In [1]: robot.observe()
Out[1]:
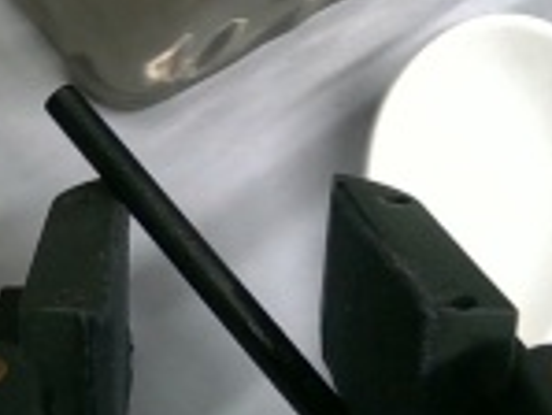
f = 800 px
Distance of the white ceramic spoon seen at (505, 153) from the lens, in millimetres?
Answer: 136
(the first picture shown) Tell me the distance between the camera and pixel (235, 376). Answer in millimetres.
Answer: 121
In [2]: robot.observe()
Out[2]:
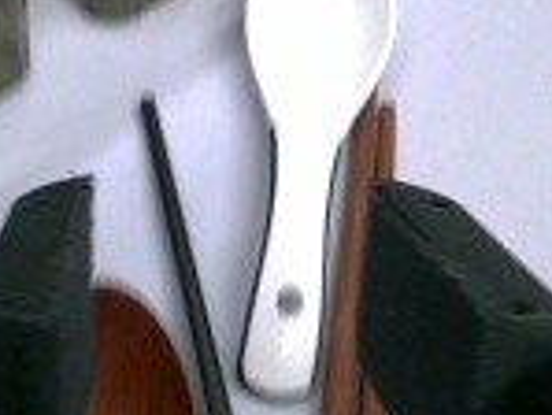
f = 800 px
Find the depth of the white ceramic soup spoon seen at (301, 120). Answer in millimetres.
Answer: 210
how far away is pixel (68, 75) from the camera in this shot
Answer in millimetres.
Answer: 220
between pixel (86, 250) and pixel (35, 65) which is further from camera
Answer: pixel (35, 65)
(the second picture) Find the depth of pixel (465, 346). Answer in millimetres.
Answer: 77
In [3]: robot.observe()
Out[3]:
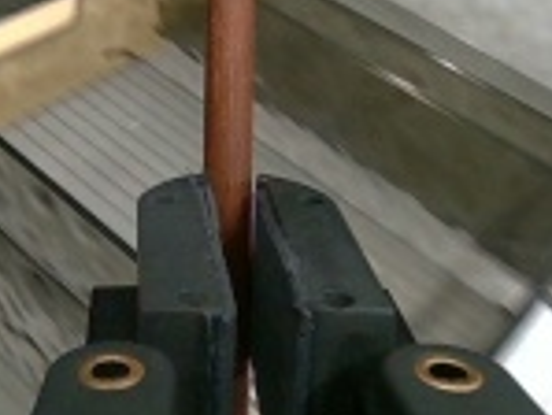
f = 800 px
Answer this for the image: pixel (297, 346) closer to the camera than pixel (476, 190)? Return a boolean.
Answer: true
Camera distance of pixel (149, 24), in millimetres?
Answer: 444
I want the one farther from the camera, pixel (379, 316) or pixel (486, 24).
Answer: pixel (486, 24)
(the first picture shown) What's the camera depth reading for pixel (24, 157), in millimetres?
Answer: 124
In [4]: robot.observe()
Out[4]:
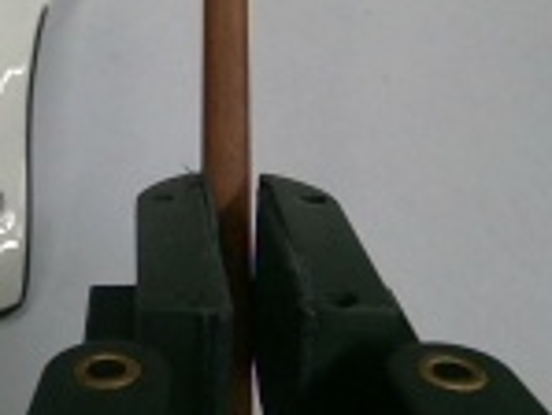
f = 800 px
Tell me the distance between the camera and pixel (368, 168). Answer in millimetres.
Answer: 193
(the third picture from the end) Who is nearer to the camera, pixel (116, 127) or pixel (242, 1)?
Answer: pixel (116, 127)
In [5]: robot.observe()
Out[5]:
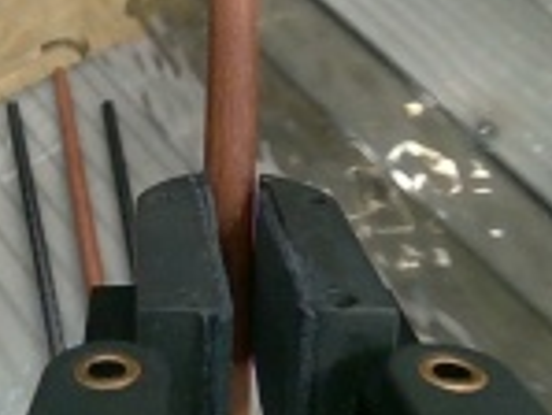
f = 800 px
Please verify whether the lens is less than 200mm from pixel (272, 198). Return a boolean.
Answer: true
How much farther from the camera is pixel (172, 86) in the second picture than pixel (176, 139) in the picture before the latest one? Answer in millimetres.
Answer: 47
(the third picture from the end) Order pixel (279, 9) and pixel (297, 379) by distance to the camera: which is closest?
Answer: pixel (297, 379)
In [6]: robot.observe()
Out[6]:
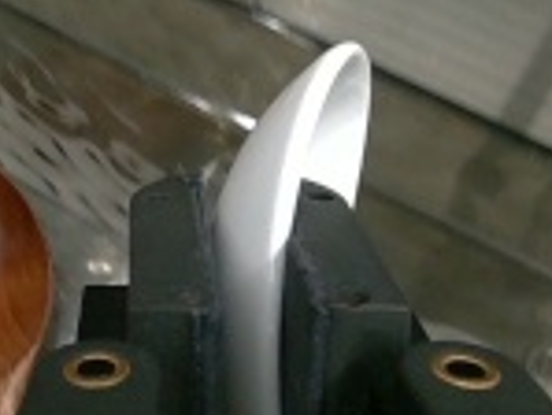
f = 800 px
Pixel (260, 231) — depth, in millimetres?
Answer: 93
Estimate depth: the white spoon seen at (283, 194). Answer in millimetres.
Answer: 95
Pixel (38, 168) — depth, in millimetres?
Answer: 221
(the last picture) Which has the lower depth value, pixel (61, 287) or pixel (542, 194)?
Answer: pixel (542, 194)
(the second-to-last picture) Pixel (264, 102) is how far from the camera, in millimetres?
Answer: 231
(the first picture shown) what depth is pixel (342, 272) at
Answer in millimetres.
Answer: 90
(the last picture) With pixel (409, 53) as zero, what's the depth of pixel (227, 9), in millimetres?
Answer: -105
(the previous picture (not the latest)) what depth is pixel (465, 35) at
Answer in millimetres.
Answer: 345
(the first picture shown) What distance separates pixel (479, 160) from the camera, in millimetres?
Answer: 134
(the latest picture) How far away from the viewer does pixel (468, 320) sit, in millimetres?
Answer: 169
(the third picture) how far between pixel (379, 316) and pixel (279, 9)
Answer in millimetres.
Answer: 329
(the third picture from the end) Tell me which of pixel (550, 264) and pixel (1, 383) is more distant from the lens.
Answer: pixel (550, 264)
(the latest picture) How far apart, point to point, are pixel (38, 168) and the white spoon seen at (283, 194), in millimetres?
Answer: 144
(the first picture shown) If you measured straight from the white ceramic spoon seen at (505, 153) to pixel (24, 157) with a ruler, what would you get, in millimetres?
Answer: 77
